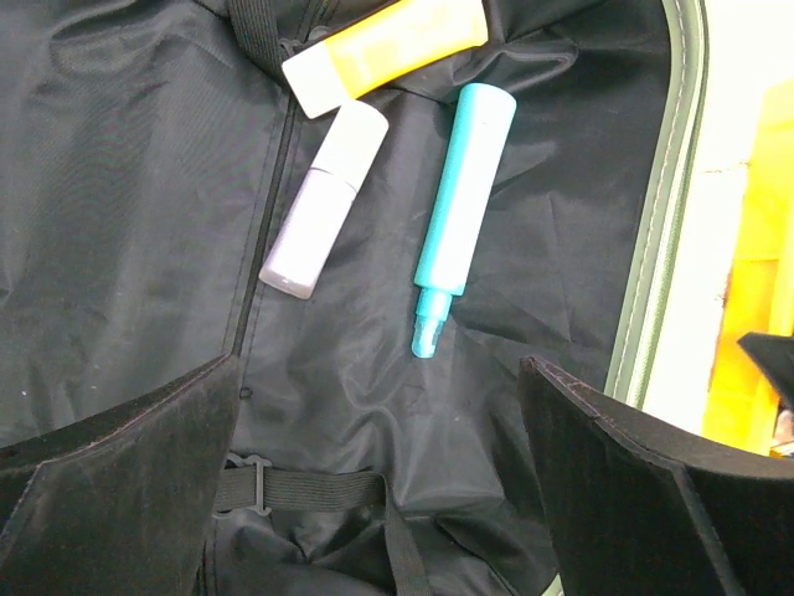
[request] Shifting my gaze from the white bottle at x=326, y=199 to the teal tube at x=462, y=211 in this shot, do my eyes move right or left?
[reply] right
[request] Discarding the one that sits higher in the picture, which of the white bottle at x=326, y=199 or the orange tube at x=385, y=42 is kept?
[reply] the white bottle
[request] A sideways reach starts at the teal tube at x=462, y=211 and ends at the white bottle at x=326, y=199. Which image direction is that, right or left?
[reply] left
